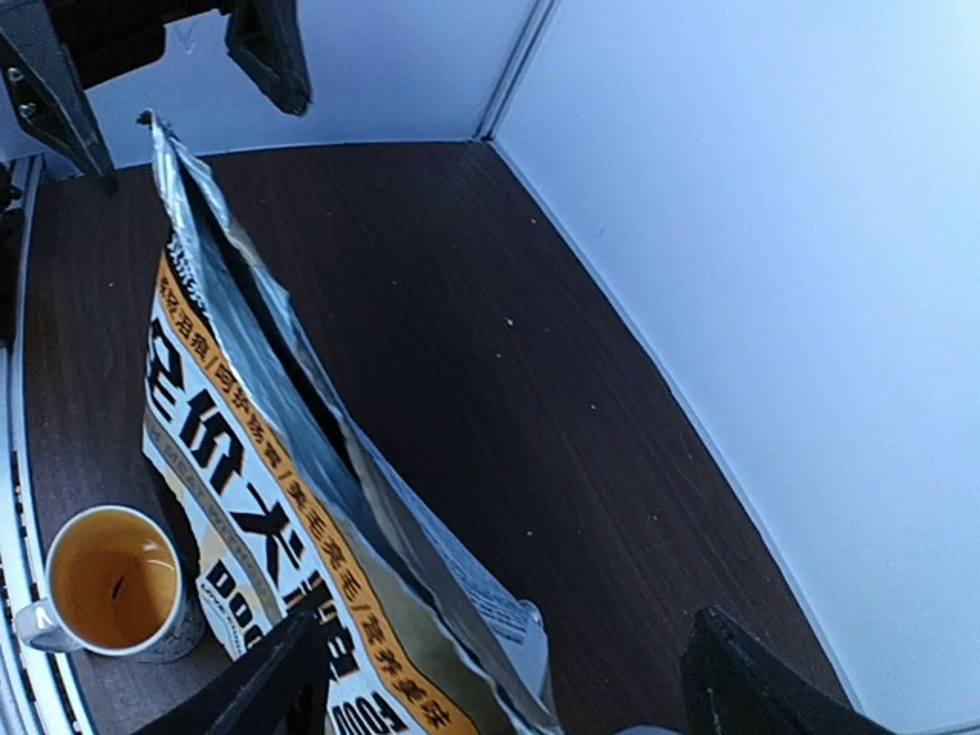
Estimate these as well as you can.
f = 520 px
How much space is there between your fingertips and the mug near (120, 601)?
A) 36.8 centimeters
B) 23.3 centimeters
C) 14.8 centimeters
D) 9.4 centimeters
A) 36.8 centimeters
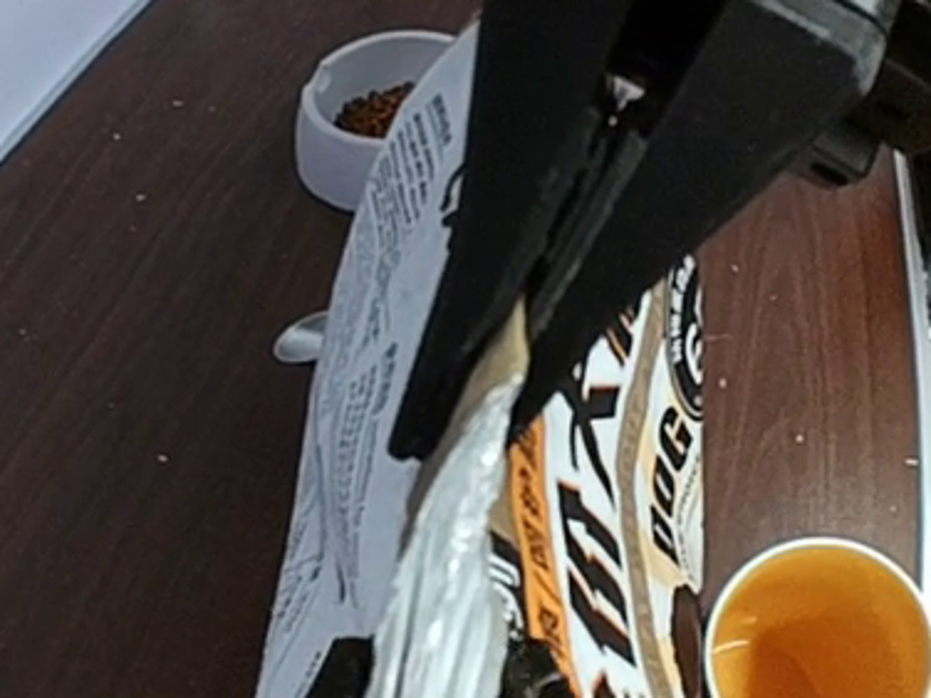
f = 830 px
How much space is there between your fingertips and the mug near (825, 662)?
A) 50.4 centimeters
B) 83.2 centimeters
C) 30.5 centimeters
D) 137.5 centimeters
C) 30.5 centimeters
